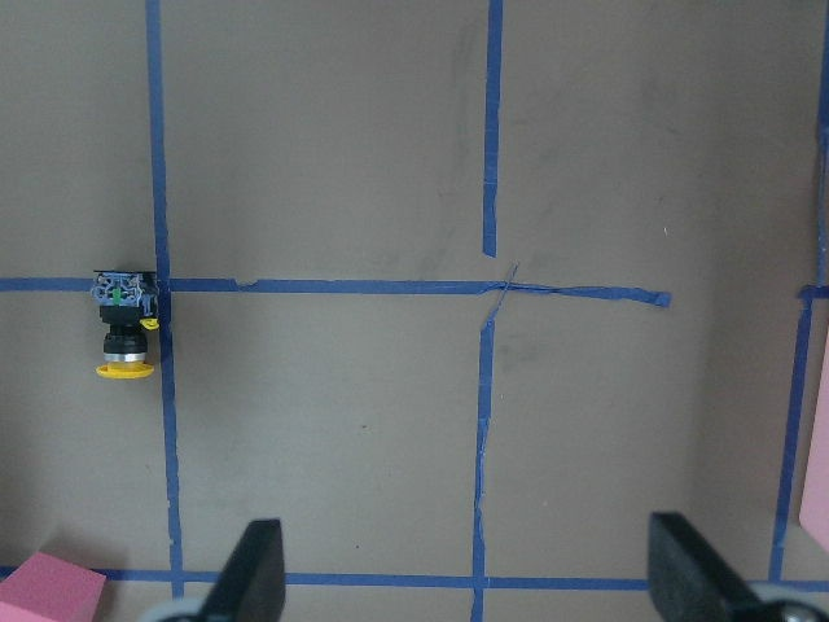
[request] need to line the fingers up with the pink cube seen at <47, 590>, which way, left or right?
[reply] left
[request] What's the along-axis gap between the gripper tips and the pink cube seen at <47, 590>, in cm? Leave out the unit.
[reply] 26.5
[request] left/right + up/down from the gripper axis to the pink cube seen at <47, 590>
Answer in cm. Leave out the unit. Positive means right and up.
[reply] (-29.0, -17.8)
